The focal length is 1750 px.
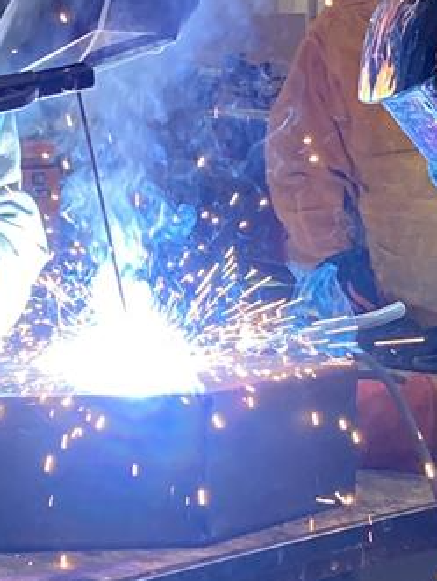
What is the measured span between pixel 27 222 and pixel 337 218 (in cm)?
144

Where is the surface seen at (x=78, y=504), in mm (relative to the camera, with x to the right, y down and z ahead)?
(-152, 231, 1907)

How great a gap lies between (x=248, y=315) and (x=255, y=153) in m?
2.01

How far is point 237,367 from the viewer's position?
210cm

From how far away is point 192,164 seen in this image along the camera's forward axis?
463cm

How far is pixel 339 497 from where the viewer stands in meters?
2.12

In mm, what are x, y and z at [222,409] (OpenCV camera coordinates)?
(4, 130, 1929)

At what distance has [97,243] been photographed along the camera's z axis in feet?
10.3

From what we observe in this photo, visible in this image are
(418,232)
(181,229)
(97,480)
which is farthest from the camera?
(181,229)

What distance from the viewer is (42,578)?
5.93 feet

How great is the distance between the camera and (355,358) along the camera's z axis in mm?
2263

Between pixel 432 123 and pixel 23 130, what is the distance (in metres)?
2.24

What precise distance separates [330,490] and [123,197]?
2.25 m

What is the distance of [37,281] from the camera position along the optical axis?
2.67m

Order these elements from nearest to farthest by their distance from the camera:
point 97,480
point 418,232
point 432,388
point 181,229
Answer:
point 97,480 → point 432,388 → point 418,232 → point 181,229

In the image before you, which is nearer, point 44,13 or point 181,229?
point 44,13

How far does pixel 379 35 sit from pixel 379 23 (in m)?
0.02

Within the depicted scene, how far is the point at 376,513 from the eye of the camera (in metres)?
2.08

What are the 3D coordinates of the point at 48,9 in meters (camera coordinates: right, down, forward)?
(-0.20, -0.32, 2.00)

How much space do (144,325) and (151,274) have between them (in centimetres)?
53

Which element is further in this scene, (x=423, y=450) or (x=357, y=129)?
(x=357, y=129)

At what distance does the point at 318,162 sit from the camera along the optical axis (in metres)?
3.69

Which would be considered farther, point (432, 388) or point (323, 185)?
point (323, 185)
